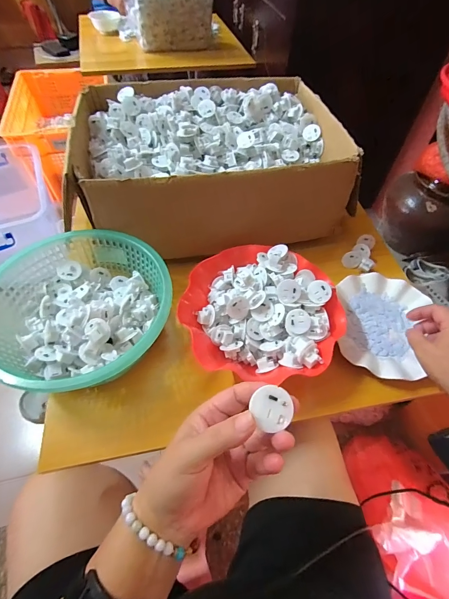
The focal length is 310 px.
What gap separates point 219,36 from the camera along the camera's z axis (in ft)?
4.109

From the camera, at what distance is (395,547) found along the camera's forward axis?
617 mm

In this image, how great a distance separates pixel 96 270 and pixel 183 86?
16.08 inches

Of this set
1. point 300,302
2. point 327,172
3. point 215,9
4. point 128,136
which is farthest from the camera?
point 215,9

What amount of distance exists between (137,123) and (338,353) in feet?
1.756

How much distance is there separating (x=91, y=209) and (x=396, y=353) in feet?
1.635

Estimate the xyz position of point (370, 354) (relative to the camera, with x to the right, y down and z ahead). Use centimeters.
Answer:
(22.0, 8.3, 45.5)

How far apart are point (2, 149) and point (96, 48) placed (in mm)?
516

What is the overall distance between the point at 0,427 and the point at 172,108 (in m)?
0.992

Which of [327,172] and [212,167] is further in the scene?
[212,167]

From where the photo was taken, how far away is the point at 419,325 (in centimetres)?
41.7

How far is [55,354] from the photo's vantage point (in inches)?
15.80

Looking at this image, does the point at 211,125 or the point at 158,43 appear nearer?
the point at 211,125

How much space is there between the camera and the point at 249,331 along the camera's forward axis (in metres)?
0.434

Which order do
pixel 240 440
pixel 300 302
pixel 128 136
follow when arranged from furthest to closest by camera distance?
pixel 128 136, pixel 300 302, pixel 240 440

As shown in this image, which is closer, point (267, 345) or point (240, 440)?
point (240, 440)

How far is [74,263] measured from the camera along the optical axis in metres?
0.483

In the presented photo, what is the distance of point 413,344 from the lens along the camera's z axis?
15.27 inches

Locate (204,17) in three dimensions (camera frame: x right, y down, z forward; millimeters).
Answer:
(-64, -964, 1062)

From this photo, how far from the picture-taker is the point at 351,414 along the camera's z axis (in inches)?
33.02

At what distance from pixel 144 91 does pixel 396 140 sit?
1.136 m

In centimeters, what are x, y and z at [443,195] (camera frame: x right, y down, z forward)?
(70.5, -33.3, 96.3)

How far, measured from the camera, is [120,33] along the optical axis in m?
1.187
